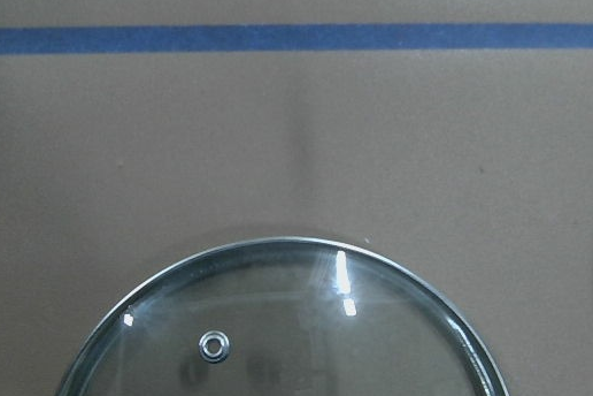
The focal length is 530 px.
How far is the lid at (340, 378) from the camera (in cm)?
19.5
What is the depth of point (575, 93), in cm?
20.7
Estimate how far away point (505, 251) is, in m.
0.205
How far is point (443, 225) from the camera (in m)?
0.204
